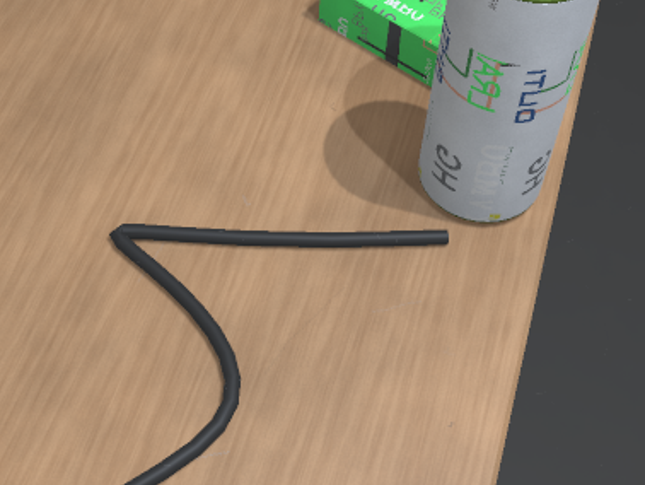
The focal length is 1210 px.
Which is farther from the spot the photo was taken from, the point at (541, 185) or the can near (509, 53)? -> the point at (541, 185)
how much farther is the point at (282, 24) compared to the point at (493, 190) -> about 8.5 cm
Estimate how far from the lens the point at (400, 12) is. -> about 53.9 cm
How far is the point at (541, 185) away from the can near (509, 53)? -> about 10.2 cm
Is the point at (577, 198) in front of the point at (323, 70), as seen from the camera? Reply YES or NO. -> NO
